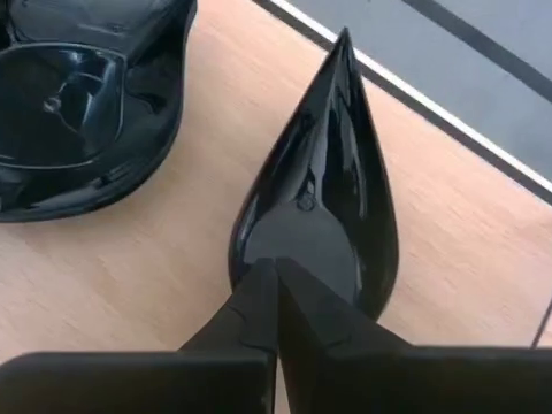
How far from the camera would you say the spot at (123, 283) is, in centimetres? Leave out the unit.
12.2
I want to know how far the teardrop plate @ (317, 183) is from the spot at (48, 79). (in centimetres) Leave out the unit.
9.0
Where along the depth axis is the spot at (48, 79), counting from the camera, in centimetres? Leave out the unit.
11.1
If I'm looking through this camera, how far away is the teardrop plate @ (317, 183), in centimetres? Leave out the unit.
11.2
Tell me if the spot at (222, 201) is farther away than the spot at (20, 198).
Yes
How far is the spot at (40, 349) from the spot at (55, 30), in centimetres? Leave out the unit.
10.2
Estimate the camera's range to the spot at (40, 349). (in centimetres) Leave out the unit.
11.3
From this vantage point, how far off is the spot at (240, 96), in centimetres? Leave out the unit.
14.2
